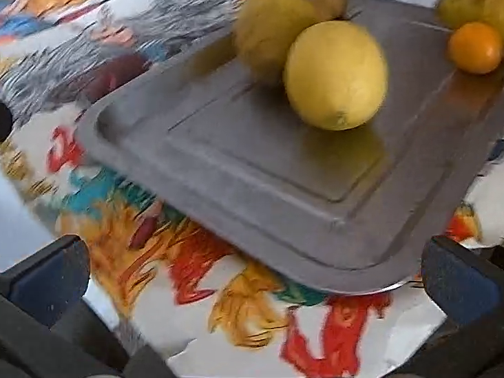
In real life, the one that is shorter in length out of the small orange at (476, 49) and the lemon at (335, 74) is the small orange.
If the lemon at (335, 74) were picked up and set down at the small orange at (476, 49), it would have traveled across the image to the right.
direction to move the small orange at (476, 49) to reach the metal tray at (343, 211), left or right: left
The way the metal tray at (343, 211) must go, vertically in the frame, to land at the lemon at (335, 74) is up.
Sliding the metal tray at (343, 211) over to the small orange at (476, 49) would move it in the image in this vertical direction: up.
